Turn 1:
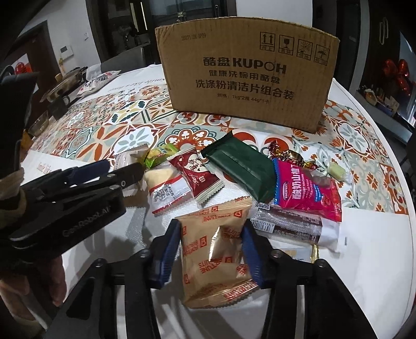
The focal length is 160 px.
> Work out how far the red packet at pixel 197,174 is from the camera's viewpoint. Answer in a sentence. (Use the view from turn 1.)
The depth is 15 centimetres.
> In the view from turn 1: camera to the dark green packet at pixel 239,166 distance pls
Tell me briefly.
Maybe 16 centimetres.
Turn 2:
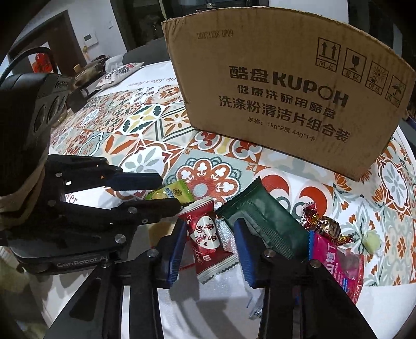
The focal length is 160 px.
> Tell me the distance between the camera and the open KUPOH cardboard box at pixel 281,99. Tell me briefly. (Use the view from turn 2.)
Close to 12 centimetres.
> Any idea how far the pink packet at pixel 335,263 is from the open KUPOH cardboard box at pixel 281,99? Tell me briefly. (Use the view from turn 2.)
Straight line: 14 centimetres.
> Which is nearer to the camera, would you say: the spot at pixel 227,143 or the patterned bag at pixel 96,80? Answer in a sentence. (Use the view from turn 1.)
That's the spot at pixel 227,143.
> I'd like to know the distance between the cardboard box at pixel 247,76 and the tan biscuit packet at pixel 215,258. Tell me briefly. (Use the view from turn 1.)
Approximately 19 centimetres.
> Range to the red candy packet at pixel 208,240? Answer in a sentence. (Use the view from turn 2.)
The red candy packet at pixel 208,240 sits about 11 centimetres away.
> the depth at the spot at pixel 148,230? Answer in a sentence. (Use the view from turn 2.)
I'd say 14 centimetres.
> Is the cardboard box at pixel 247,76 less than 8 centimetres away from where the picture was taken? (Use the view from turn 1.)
No.
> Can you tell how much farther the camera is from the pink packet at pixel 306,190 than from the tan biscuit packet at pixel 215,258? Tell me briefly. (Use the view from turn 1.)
Just about 3 centimetres.
